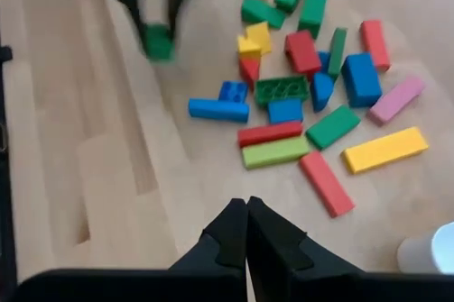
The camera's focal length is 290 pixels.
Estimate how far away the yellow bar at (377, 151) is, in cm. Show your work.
Actual size ≈ 9.2 cm
Endpoints: (347, 162), (422, 137)
Size in the image = sqrt((422 - 347)^2 + (162 - 137)^2) = 79 px
Distance from the camera = focal length * actual size / size in the image = 290 * 9.2 / 79 = 33.8 cm
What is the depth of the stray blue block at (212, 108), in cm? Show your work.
Actual size ≈ 7.4 cm
Endpoints: (189, 106), (248, 113)
Size in the image = sqrt((248 - 189)^2 + (113 - 106)^2) = 59 px
Distance from the camera = focal length * actual size / size in the image = 290 * 7.4 / 59 = 36.4 cm
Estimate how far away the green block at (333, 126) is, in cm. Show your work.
Actual size ≈ 6.4 cm
Endpoints: (312, 142), (353, 112)
Size in the image = sqrt((353 - 312)^2 + (142 - 112)^2) = 51 px
Distance from the camera = focal length * actual size / size in the image = 290 * 6.4 / 51 = 36.4 cm
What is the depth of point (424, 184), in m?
0.33
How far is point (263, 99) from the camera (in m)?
0.37
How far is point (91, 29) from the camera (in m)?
0.46
